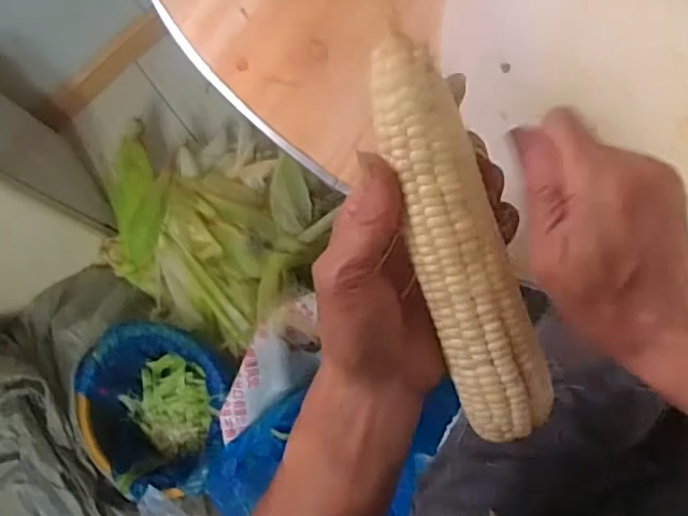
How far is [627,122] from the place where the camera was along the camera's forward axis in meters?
0.377

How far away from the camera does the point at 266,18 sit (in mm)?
476

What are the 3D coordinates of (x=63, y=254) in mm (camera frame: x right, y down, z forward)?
(-495, 12, 1097)

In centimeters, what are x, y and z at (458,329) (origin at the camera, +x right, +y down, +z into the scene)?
(5.4, 3.5, 31.3)

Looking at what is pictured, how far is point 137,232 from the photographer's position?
1050 mm

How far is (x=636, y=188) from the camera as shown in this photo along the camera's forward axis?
10.46 inches

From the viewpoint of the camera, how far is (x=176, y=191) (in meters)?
1.057

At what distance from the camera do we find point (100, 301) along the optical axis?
1.028 m

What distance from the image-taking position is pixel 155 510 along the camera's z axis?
873mm

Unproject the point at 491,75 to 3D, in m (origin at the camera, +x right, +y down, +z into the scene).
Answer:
(0.094, -0.116, 0.403)

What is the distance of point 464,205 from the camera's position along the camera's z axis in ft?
0.963

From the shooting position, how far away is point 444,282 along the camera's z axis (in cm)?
30.4
